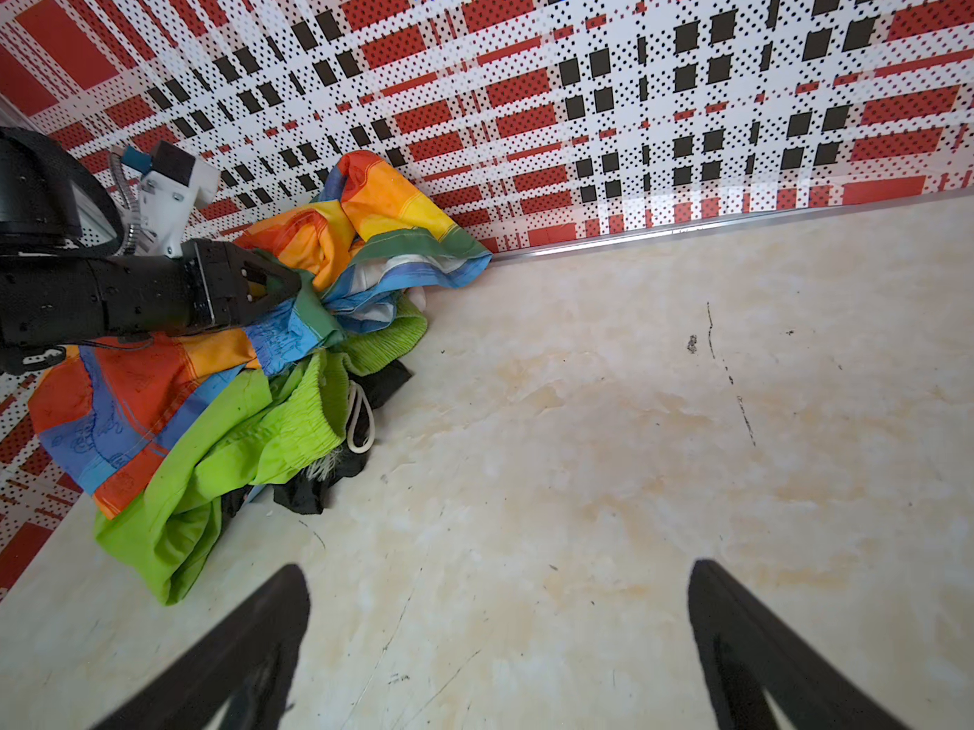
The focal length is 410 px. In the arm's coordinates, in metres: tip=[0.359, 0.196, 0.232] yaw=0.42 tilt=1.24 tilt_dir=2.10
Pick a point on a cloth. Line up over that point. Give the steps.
Cloth: pixel (305, 494)
Where the gripper would land: (607, 700)
Offset right in the picture ~ -0.244 m
Offset up in the picture ~ 0.145 m
Picture right, in the arm's axes = (cos(yaw), sin(yaw)) = (cos(0.42), sin(0.42)) = (0.913, 0.408)
Picture up, in the arm's axes = (-sin(yaw), cos(yaw)) = (-0.408, 0.913)
Move = offset right * picture right + offset up * picture up = -0.244 * (0.913, 0.408) + 0.145 * (-0.408, 0.913) = (-0.282, 0.033) m
Target = tip + move = (0.359, 0.196) + (-0.282, 0.033) = (0.077, 0.229) m
Distance to move = sqrt((-0.282)**2 + 0.033**2) = 0.284 m
Already lined up (within 0.02 m)? 0.284 >= 0.02, so no
